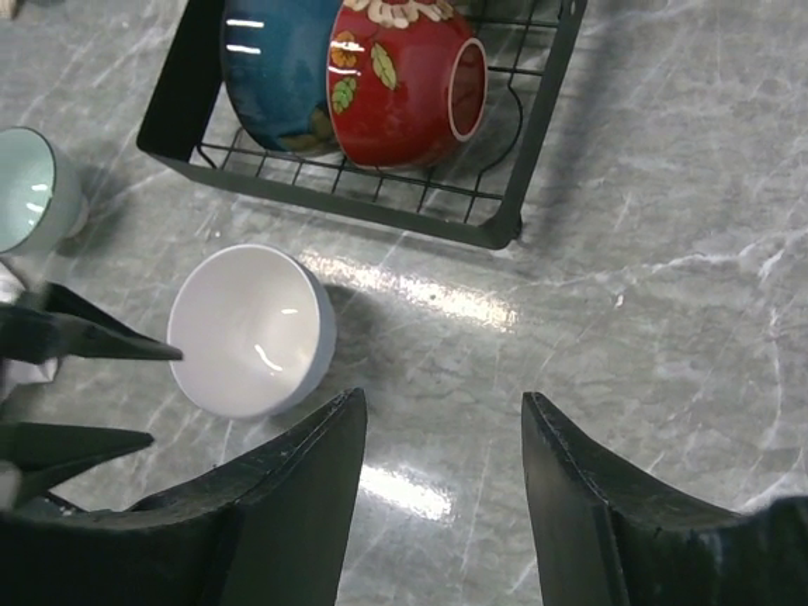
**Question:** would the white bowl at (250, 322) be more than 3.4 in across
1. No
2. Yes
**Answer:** 2.

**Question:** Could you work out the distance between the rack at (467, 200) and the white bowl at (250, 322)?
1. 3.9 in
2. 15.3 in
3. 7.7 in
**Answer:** 3.

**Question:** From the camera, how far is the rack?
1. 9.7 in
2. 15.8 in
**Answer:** 2.

